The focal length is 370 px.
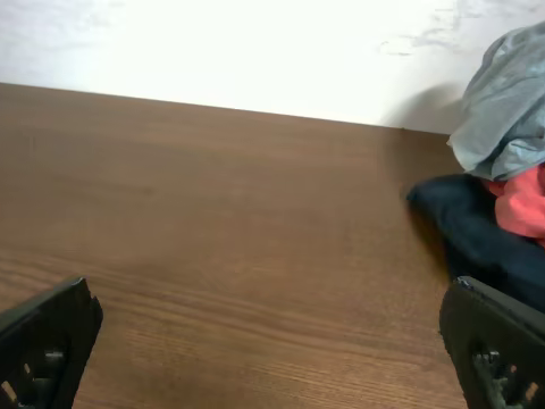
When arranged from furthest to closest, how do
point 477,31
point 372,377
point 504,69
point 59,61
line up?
1. point 59,61
2. point 477,31
3. point 504,69
4. point 372,377

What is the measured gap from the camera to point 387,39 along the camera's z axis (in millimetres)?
525

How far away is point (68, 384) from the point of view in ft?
0.276

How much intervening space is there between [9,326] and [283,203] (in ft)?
1.180

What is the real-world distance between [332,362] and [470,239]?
0.539ft

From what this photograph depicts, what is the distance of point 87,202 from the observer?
1.328 ft

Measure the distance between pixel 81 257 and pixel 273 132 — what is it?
332mm

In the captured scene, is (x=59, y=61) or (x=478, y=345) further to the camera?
(x=59, y=61)

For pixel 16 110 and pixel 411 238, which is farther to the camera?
pixel 16 110

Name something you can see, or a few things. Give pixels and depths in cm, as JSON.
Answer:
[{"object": "grey-green T-shirt", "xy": [544, 78], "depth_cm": 30.5}]

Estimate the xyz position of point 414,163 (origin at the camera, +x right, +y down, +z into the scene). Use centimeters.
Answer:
(19.8, -5.8, 51.5)

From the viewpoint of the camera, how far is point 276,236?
14.81 inches

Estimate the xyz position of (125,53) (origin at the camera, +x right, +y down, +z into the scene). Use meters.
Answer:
(-0.242, -0.248, 0.600)

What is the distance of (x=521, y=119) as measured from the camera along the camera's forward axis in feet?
1.048

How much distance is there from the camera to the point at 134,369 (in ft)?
0.838

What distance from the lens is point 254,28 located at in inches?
21.49

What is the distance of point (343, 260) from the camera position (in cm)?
35.4

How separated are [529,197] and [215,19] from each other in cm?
46.9
